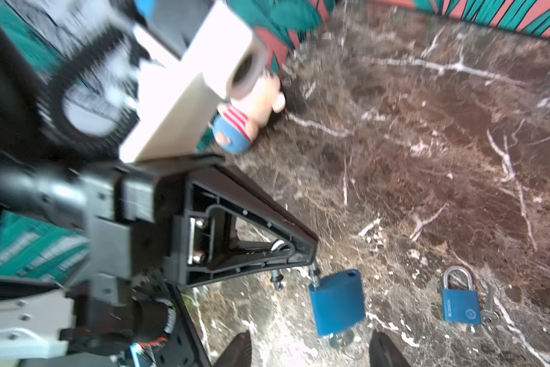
If the small key at column 488, row 315 started tipping sideways toward the plush doll at column 243, row 116, which side of the small key at column 488, row 315, left or right as the camera sees it, would need a brace?
Left.

If the rule is 'grab the plush doll at column 243, row 116 unless it is farther from the camera than the small key at column 488, row 315', should the plush doll at column 243, row 116 be grabbed?
No.

Placing cropped thumbnails of the plush doll at column 243, row 116 and the small key at column 488, row 315 side by side in their original left-to-right order, which would be at the right end, the small key at column 488, row 315 or the plush doll at column 243, row 116?
The small key.

Which of the plush doll at column 243, row 116 or the small key at column 488, row 315 would a ball rolled straight from the camera at constant speed take longer to hit, if aimed at each in turn?
The plush doll.

